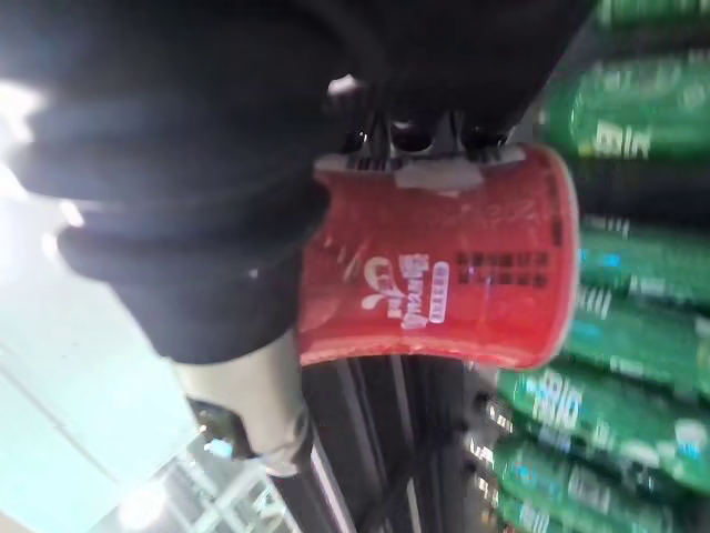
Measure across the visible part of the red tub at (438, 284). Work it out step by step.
True span: about 6.2 cm
Edges: (437, 354), (441, 158)
Span in the image = sqrt((441 - 437)^2 + (354 - 158)^2) = 196 px
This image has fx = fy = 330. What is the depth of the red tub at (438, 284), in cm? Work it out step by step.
Distance = focal length * true span / span in the image = 330 * 6.2 / 196 = 10.4 cm
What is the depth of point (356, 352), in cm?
10.8
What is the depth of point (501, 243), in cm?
9.7
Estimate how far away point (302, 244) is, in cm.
6.5
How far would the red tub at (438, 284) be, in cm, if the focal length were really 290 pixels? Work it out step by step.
Distance = focal length * true span / span in the image = 290 * 6.2 / 196 = 9.2 cm
